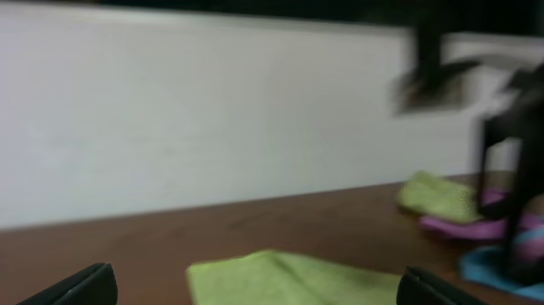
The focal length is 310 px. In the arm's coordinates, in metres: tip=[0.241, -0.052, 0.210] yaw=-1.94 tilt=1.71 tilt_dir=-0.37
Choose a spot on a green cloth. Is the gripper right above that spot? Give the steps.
Green cloth: at (274, 295)
Where the gripper would land: below the image
Offset right in the image ≈ 0.031 m
Offset up in the image ≈ 0.258 m
Image right, in the arm's axes = (cos(yaw), sin(yaw)) = (cos(-1.94), sin(-1.94)) = (-0.361, -0.933)
Image up, in the arm's axes = (-sin(yaw), cos(yaw)) = (0.933, -0.361)
Move = offset right × image right + offset up × image up = 0.031 × (-0.361, -0.933) + 0.258 × (0.933, -0.361) = (0.230, -0.122) m
Goal = tip + move = (0.241, -0.052) + (0.230, -0.122) = (0.471, -0.174) m
Length of the move = √(0.230² + (-0.122)²) = 0.260 m
Lined up (within 0.02 m)? 0.260 ≥ 0.02, so no
